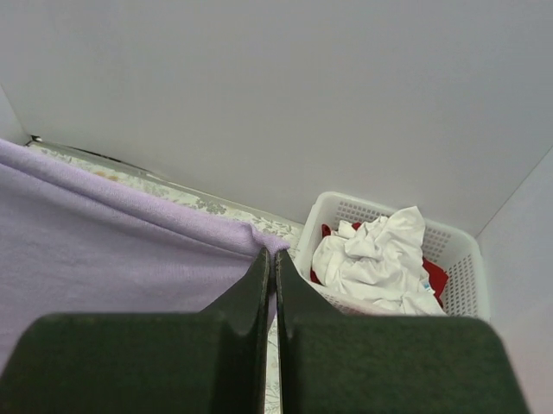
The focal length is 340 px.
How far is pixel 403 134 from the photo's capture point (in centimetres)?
63.0

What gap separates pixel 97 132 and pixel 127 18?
13.17 inches

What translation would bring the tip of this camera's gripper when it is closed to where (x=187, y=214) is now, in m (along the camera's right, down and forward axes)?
(-0.042, -0.017, 0.016)

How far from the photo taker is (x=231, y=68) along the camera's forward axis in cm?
64.8

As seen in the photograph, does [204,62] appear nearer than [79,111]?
Yes

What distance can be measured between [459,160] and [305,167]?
0.301 meters

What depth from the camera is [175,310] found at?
0.178 metres

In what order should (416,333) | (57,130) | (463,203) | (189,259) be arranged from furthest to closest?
1. (57,130)
2. (463,203)
3. (189,259)
4. (416,333)

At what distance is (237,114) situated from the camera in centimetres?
71.0

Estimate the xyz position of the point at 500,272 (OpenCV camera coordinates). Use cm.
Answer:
(39.9, 10.9, 59.9)

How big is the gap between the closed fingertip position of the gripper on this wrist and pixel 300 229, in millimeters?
672

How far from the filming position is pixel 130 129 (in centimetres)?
83.5

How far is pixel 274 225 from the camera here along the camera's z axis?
817 millimetres

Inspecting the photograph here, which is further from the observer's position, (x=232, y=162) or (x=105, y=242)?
(x=232, y=162)

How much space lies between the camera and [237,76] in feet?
2.148

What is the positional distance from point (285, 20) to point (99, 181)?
20.24 inches

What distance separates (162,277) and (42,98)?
92.8 centimetres

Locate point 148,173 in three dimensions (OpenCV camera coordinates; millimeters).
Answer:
(-340, -98, 895)

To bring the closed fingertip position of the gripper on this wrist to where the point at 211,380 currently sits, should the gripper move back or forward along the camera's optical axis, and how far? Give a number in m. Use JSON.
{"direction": "back", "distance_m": 0.115}

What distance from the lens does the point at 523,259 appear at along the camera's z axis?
549 mm

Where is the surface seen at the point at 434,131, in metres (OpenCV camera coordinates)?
(0.284, -0.143, 0.609)

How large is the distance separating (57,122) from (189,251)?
943 millimetres

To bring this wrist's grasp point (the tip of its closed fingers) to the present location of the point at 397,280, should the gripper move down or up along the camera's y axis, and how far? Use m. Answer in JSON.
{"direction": "down", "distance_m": 0.115}

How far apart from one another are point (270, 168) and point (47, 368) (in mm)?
749

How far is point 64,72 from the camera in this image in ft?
2.571

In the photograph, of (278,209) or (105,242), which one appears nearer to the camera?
(105,242)

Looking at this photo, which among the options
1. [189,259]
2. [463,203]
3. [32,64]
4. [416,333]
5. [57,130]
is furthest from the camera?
[57,130]
